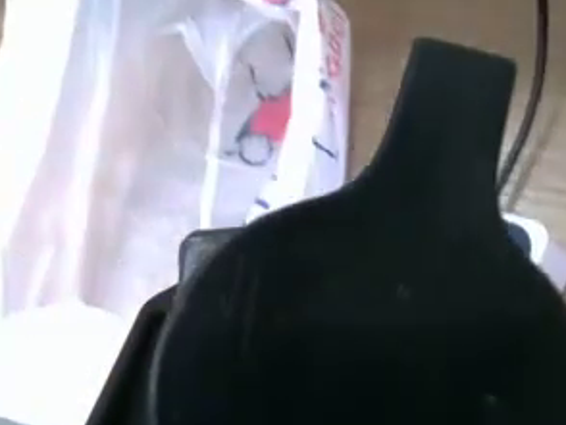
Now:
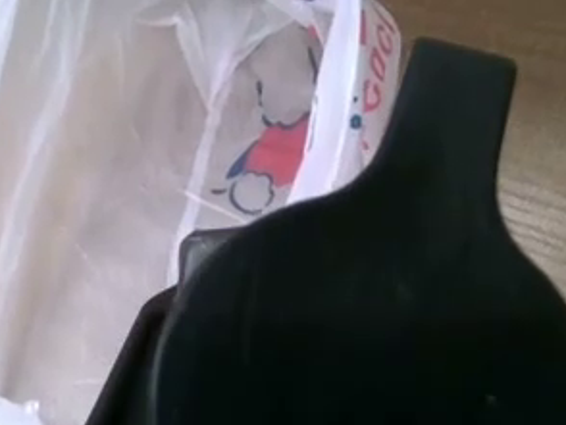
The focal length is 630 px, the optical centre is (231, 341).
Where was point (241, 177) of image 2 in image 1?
[246, 139]
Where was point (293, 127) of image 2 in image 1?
[280, 97]
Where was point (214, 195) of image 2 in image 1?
[227, 155]
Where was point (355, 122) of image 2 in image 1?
[322, 85]
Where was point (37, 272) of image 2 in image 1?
[101, 231]
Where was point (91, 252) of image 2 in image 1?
[138, 212]
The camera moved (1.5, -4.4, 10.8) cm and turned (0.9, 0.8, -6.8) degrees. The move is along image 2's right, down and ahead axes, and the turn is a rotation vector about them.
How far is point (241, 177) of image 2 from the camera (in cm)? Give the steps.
Match in image 1: (246, 139)
Lens distortion: small
With the camera's turn undone = (246, 139) rotated by (-0.9, -0.8, 6.8) degrees = (260, 153)
Shift in y = 153 − 177 = -24 px
Pixels from centre = 153 − 341 = -188 px
Depth = (focal length × move down − pixels from centre × move ahead) ÷ shift = (630 × (-4.4) − (-188) × 10.8) ÷ (-24) = (-2772 − (-2030.4)) ÷ (-24) = -741.6 ÷ (-24) = 30.9 cm
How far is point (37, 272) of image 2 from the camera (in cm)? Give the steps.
Match in image 1: (101, 231)
Lens distortion: small
With the camera's turn undone = (101, 231) rotated by (-0.9, -0.8, 6.8) degrees = (106, 226)
Shift in x = 106 − 37 = 69 px
Pixels from centre = 106 − 231 = -125 px
Depth = (focal length × move right − pixels from centre × move ahead) ÷ shift = (630 × 1.5 − (-125) × 10.8) ÷ 69 = (945 − (-1350)) ÷ 69 = 2295 ÷ 69 = 33.3 cm
